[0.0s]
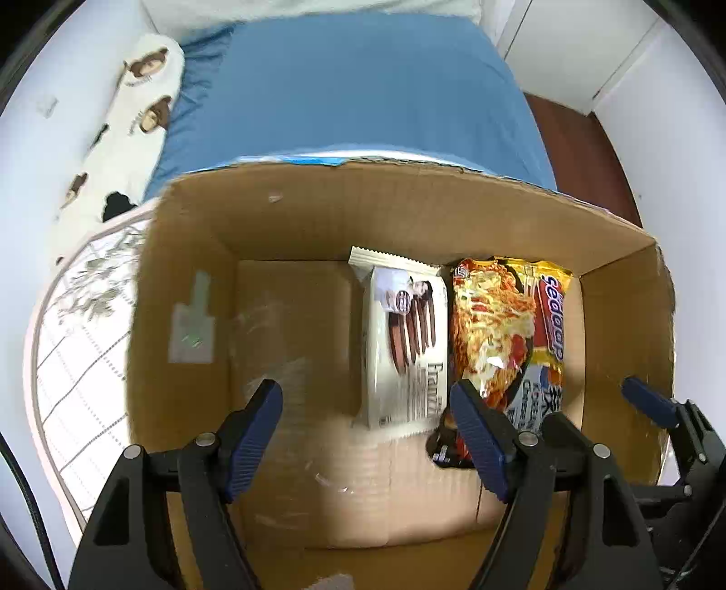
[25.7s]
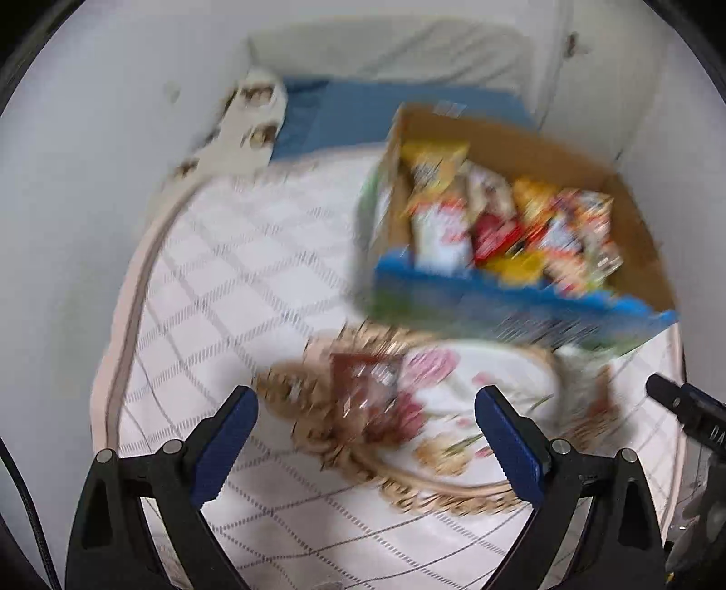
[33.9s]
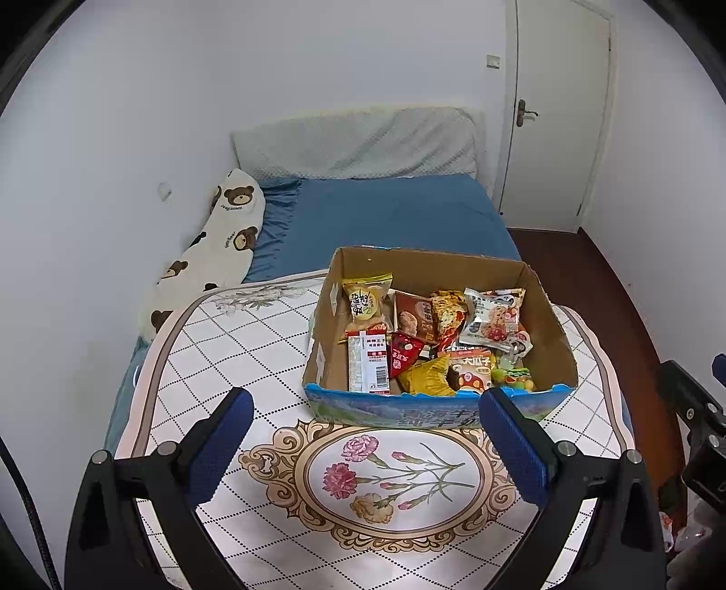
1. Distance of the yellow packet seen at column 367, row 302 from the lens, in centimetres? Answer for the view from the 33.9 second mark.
I'd estimate 44.4 centimetres.
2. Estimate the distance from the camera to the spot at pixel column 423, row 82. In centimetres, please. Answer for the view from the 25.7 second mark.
The spot at pixel column 423, row 82 sits about 117.5 centimetres away.
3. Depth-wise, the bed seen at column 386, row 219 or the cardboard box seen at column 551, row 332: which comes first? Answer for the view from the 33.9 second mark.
Looks like the cardboard box.
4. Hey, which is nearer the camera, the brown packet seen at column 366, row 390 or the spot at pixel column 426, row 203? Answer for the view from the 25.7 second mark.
The brown packet seen at column 366, row 390 is nearer.
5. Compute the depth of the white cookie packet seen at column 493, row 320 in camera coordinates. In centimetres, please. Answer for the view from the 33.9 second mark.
About 37.9 centimetres.
